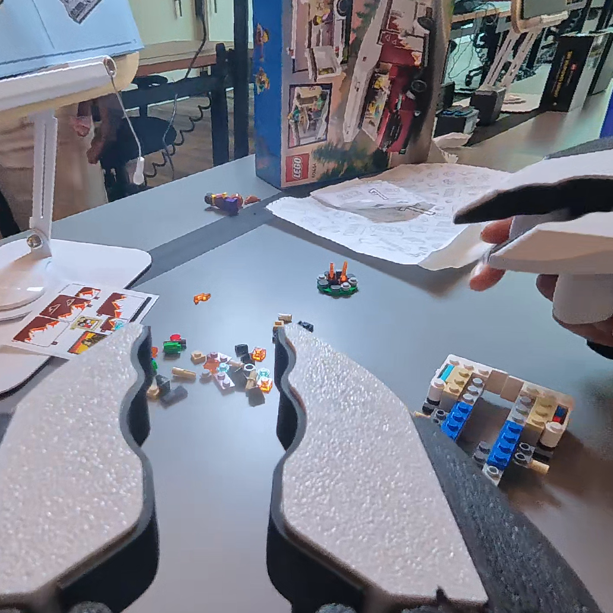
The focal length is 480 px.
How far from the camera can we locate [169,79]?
2.282 meters

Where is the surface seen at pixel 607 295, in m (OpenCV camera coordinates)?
(0.131, -0.002, 0.253)

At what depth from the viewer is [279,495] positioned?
76mm

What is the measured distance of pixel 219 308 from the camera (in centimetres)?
37.3

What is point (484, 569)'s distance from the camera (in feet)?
0.224

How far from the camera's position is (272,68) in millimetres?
567

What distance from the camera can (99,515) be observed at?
6.4 centimetres

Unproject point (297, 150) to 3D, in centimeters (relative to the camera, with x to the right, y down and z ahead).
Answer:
(-2.3, -18.1, 60.4)

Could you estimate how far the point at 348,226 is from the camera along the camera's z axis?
19.50 inches

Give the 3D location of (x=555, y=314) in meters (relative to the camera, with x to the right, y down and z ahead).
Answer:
(0.115, 0.007, 0.264)

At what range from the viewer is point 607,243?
22.5 cm

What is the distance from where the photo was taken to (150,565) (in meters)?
0.069
